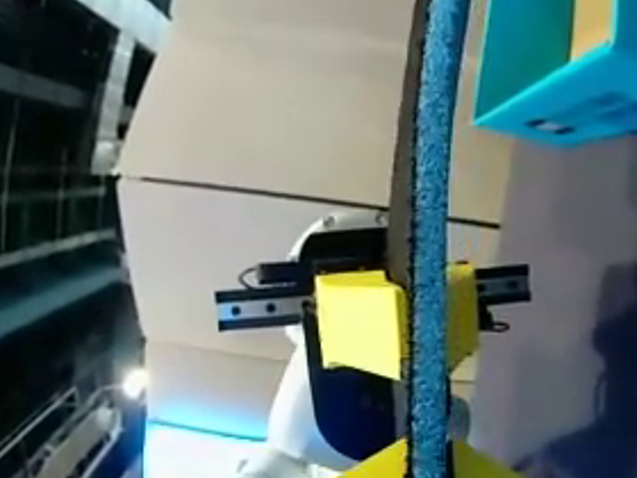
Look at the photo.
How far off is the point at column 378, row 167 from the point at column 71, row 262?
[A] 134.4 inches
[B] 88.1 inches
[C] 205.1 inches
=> C
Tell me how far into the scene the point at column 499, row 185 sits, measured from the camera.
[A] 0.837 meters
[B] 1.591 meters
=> B
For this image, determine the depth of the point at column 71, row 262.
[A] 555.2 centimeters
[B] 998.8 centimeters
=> A
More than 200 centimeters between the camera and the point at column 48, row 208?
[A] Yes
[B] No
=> A
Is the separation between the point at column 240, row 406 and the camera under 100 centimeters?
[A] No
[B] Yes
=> A
